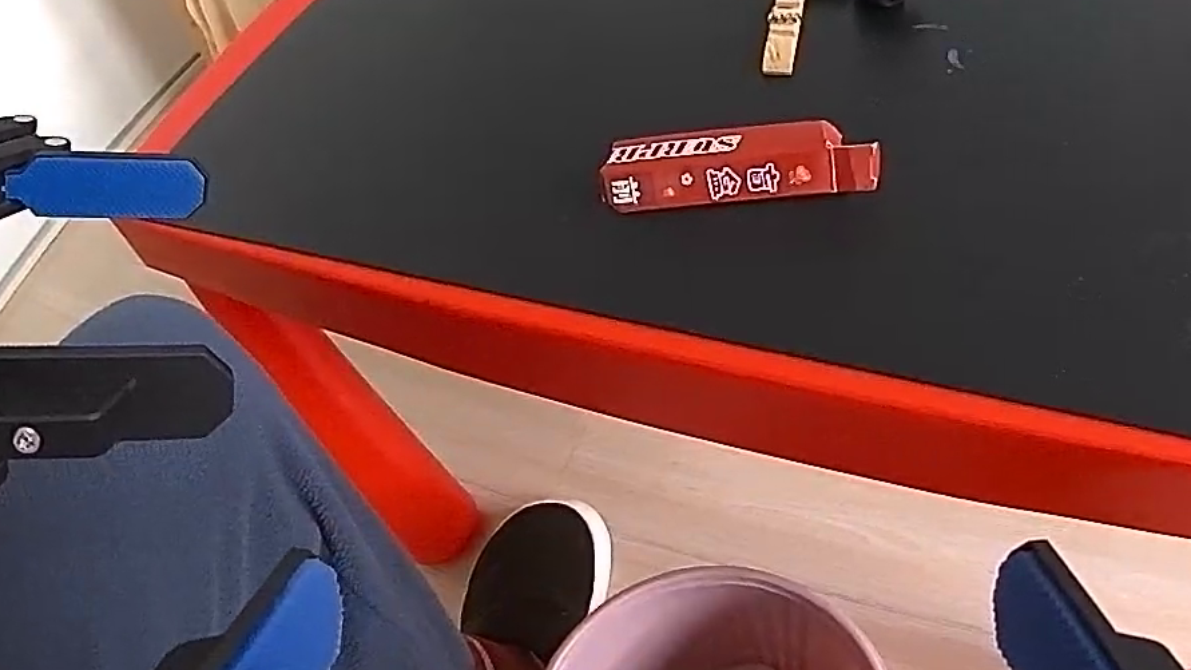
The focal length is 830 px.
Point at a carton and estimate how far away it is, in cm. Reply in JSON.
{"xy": [737, 167], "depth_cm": 27.7}
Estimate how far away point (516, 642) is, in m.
0.600
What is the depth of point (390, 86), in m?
0.376
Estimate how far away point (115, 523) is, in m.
0.228
